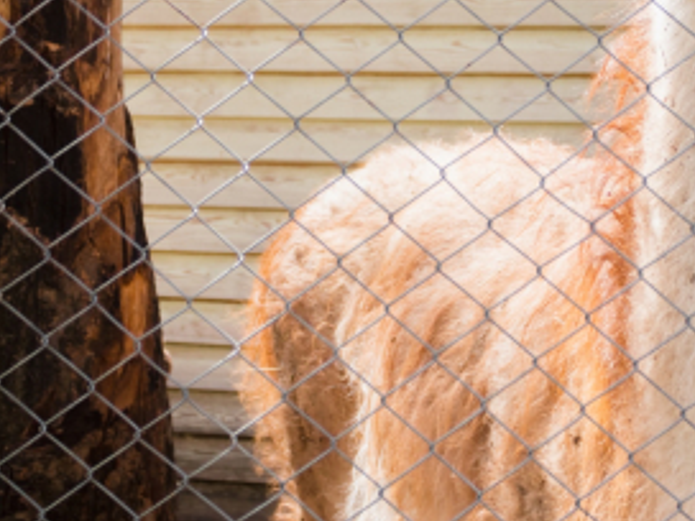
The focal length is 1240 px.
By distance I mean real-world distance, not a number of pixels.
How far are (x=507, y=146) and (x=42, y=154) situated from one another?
1.26 meters

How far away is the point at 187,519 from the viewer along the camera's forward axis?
5.45m

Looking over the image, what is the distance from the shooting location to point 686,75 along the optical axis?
2228mm

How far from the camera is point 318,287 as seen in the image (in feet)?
11.1

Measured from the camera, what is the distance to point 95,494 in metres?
2.57

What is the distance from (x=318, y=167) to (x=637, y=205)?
2.98m

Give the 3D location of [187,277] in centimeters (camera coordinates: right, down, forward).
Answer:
(-67, 6, 543)

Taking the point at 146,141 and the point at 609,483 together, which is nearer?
the point at 609,483

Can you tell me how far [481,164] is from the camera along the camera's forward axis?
3166mm

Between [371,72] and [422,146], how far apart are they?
5.14 ft

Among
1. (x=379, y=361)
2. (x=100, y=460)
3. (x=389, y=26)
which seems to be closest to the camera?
(x=100, y=460)

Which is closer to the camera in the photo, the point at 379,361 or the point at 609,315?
the point at 609,315

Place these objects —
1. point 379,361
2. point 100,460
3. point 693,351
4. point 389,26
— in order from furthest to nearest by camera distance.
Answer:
point 389,26 > point 379,361 > point 100,460 > point 693,351

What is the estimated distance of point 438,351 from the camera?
2.92 metres

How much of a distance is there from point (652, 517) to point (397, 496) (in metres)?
0.94

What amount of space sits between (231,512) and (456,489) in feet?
8.89

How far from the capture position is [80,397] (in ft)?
8.28

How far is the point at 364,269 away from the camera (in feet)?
10.7

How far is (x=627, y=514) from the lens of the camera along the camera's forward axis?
2.26 metres

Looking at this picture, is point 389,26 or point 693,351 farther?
point 389,26

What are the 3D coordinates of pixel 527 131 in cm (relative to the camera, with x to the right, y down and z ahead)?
(74, -53, 502)

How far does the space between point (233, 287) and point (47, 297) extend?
287cm

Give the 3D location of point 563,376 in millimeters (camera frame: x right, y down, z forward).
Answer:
(429, 229, 2465)
